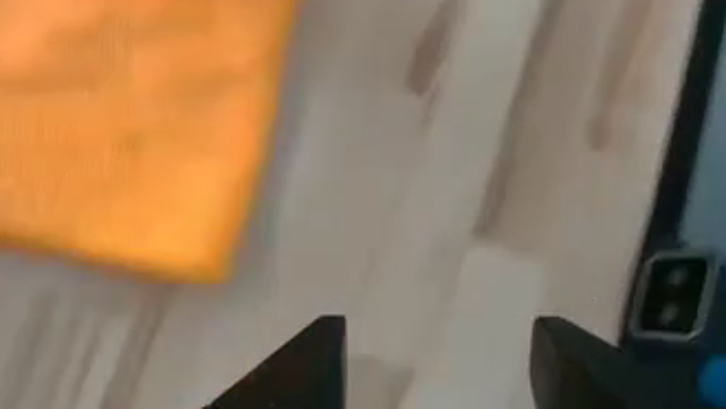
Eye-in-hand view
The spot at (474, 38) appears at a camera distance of 354 mm.
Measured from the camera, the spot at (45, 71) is 279 mm away.
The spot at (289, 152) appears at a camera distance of 319 mm.
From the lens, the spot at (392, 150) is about 333 mm away.
